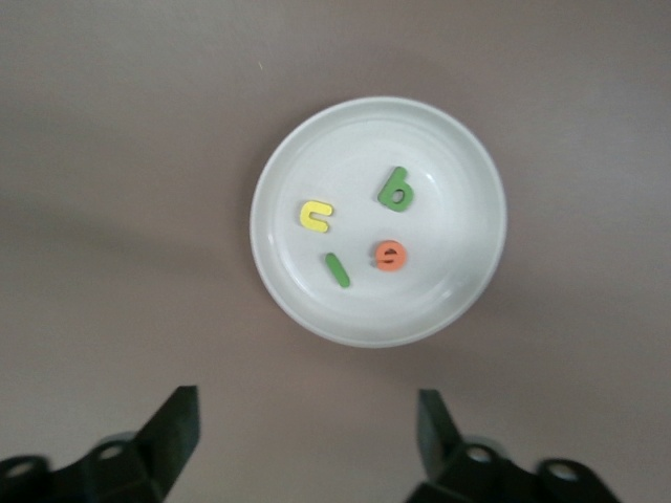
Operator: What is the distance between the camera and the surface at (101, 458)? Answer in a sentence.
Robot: Measured from the camera, the surface at (101, 458) is 104 mm away.
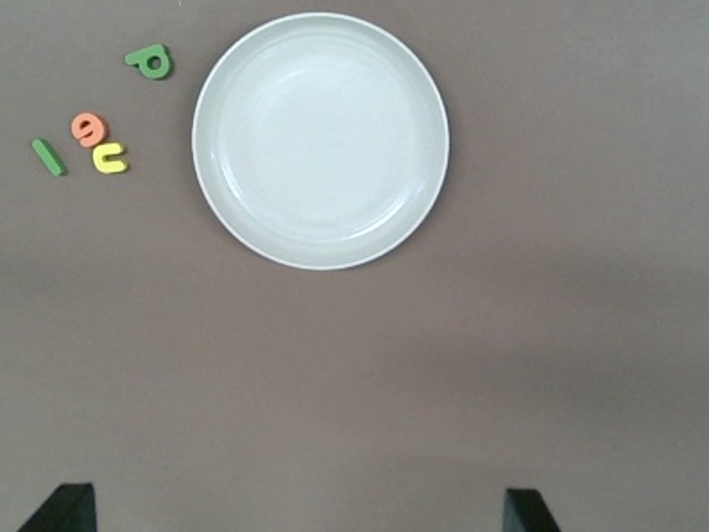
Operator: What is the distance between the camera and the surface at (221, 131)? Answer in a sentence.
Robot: Measured from the camera, the surface at (221, 131) is 547 mm away.
